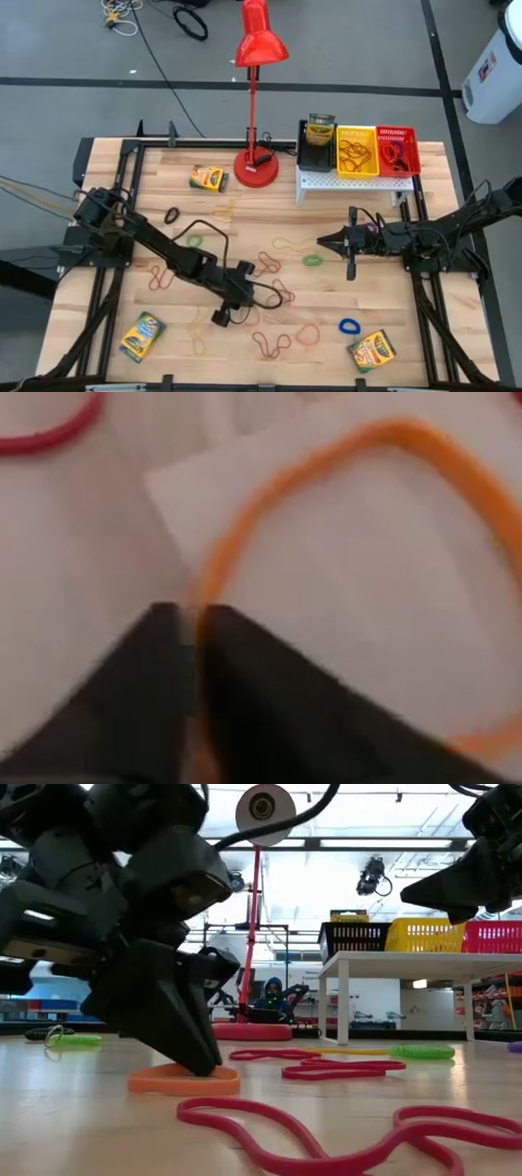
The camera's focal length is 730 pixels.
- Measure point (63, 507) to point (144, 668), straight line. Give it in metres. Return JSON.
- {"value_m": 0.037}
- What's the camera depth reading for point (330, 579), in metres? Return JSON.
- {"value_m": 0.112}
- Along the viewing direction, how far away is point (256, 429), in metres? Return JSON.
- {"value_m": 0.116}
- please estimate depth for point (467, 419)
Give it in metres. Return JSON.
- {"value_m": 0.122}
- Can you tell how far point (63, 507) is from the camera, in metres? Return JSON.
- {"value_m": 0.107}
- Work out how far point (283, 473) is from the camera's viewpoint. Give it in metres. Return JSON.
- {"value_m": 0.114}
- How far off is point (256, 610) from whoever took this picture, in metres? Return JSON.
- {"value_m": 0.109}
